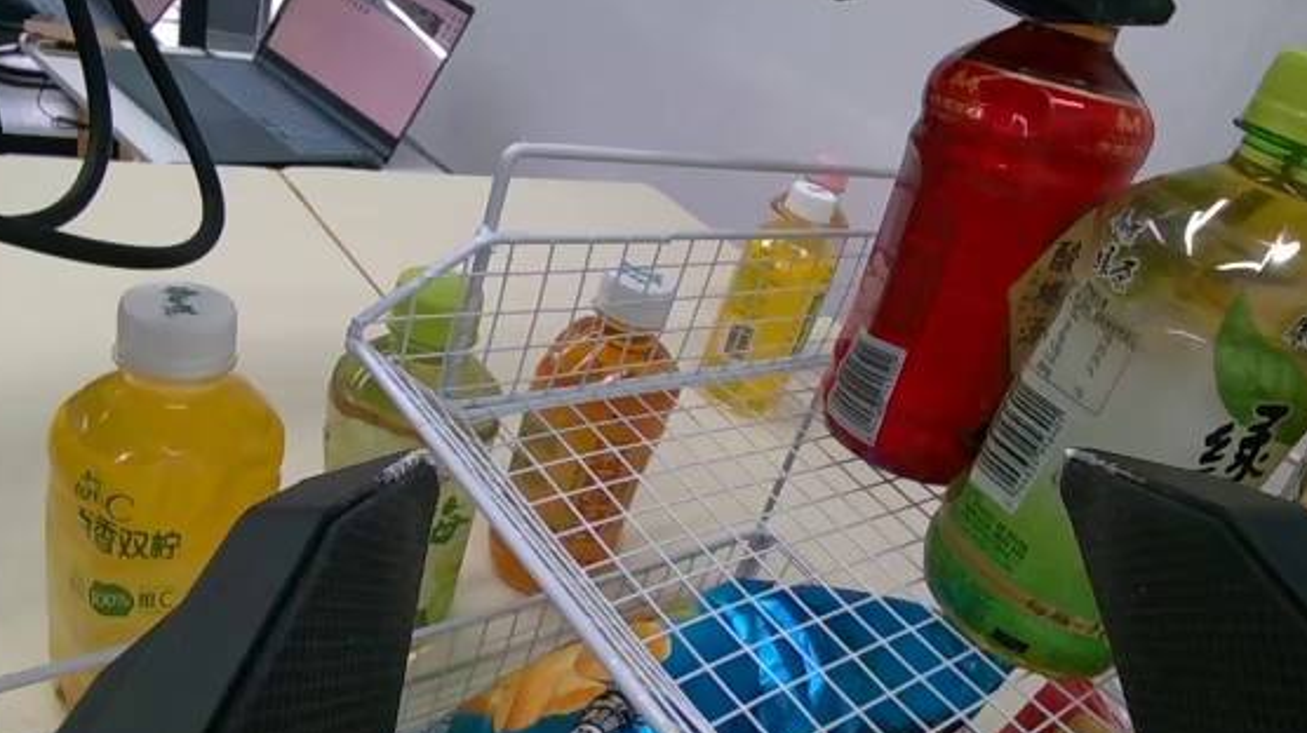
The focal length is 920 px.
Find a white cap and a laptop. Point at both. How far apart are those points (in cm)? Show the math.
White cap: at (175, 330), depth ≈ 24.5 cm
Laptop: at (280, 97), depth ≈ 114.4 cm
Offset across the image ≈ 51.3 cm
Depth offset = 114.4 - 24.5 = 89.9 cm
Total distance = sqrt(offset across the image^2 + depth offset^2) = sqrt(51.3^2 + 89.9^2) = 103.5 cm
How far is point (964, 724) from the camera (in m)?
0.291
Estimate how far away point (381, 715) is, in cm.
8.3
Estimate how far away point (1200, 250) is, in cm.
18.0
